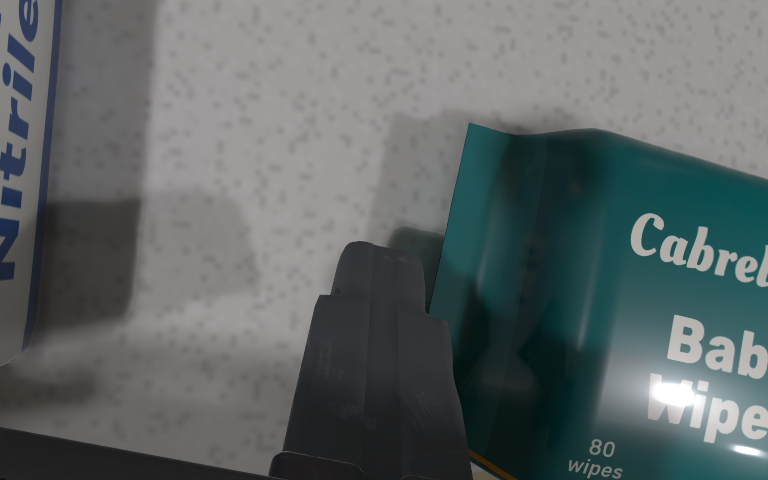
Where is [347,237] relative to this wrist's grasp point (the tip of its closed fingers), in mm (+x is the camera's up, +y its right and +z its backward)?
(15, -9, -45)

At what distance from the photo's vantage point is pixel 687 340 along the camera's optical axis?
0.166 metres

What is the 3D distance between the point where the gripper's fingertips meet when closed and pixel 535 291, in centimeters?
5.1

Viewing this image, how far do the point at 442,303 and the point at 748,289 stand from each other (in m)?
0.090

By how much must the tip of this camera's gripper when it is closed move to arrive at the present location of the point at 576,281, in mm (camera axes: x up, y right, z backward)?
(2, 57, -10)

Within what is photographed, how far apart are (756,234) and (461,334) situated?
93mm

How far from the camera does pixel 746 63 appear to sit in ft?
0.779

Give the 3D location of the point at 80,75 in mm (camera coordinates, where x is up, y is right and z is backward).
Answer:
(51, -94, -181)

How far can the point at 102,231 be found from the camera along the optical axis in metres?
0.181

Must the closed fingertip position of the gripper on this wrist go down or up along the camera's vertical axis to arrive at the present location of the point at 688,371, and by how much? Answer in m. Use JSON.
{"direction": "down", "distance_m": 0.024}

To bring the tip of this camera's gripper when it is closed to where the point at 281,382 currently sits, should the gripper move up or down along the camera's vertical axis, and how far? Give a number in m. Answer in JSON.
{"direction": "down", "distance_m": 0.033}

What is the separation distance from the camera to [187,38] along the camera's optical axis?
188mm

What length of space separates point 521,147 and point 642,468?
0.329 feet

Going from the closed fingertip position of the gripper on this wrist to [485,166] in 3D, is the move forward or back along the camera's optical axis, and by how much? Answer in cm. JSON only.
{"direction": "forward", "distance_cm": 3.2}

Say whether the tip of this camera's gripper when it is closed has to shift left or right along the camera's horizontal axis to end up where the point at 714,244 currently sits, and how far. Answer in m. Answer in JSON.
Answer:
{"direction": "right", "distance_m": 0.099}

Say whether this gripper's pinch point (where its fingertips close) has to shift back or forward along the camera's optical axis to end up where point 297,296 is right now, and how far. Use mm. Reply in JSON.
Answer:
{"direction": "forward", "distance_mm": 41}

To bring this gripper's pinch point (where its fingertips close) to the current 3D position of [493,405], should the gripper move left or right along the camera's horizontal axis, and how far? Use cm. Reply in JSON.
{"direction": "right", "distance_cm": 3.6}

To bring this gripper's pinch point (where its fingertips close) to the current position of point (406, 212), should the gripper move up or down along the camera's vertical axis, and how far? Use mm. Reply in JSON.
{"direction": "up", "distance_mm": 23}

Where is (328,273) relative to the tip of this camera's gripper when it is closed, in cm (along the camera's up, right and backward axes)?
(0.2, -1.6, -4.4)

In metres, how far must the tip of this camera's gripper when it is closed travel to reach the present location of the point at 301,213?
0.054
